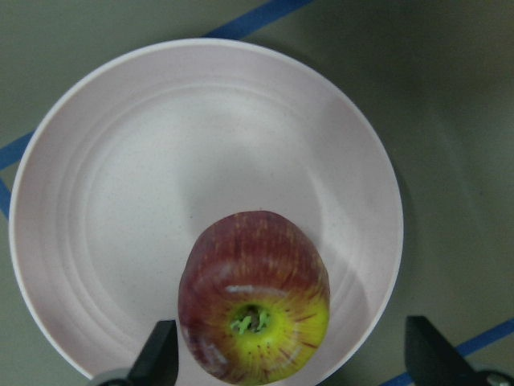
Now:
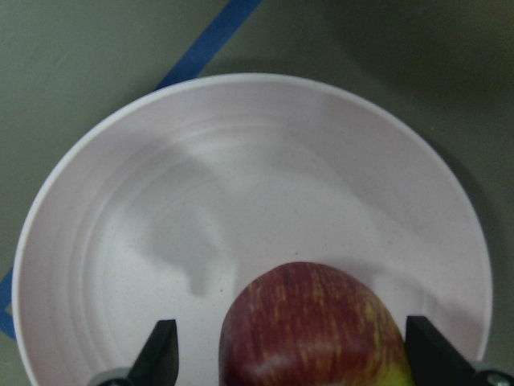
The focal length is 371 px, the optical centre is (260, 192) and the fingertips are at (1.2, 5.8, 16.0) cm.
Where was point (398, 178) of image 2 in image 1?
[357, 175]
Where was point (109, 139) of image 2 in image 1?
[151, 61]
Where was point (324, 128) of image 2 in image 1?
[317, 117]
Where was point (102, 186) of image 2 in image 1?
[128, 97]
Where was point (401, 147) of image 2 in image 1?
[367, 152]
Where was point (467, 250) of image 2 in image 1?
[388, 246]
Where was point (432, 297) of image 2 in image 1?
[351, 277]
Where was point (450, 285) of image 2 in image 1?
[367, 270]
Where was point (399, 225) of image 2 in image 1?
[345, 213]
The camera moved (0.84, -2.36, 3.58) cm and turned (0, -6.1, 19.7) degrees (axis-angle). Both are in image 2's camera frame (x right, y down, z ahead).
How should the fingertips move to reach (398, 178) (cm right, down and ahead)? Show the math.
In image 1: (357, 175)
Lens distortion: small
With the camera's turn undone = (357, 175) rotated by (0, 6.1, -19.7) degrees = (388, 135)
Disparity in y = 135 − 178 = -43 px
Pixels from centre = 135 − 192 = -57 px
Depth = (focal length × move down − pixels from centre × move ahead) ÷ disparity = (371 × (-2.36) − (-57) × 3.58) ÷ (-43) = (-875.56 − (-204.06)) ÷ (-43) = -671.5 ÷ (-43) = 15.6 cm
Right of the camera = (x − centre x) × depth ÷ focal length = (398 − 260) × 15.6 ÷ 371 = 5.8 cm
Down from the camera = (y − centre y) × depth ÷ focal length = (178 − 192) × 15.6 ÷ 371 = -0.6 cm
Offset = (right, down, depth) − fingertips = (5.8, -0.6, 15.6) − (1.2, 5.8, 16.0) = (4.6, -6.4, -0.4) cm
Is that point where the fingertips would close? no
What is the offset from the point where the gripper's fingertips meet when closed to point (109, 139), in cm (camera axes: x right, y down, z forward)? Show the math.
In image 1: (151, 61)
Lens distortion: small
With the camera's turn undone = (151, 61) rotated by (0, 6.1, -19.7) degrees = (156, 101)
Disparity in x = 156 − 109 = 47 px
Pixels from centre = 156 − 260 = -104 px
Depth = (focal length × move right − pixels from centre × move ahead) ÷ disparity = (371 × 0.84 − (-104) × 3.58) ÷ 47 = (311.64 − (-372.32)) ÷ 47 = 683.96 ÷ 47 = 14.6 cm
Right of the camera = (x − centre x) × depth ÷ focal length = (109 − 260) × 14.6 ÷ 371 = -5.9 cm
Down from the camera = (y − centre y) × depth ÷ focal length = (139 − 192) × 14.6 ÷ 371 = -2.1 cm
Offset = (right, down, depth) − fingertips = (-5.9, -2.1, 14.6) − (1.2, 5.8, 16.0) = (-7.1, -7.9, -1.4) cm
Is that point where the fingertips would close? no
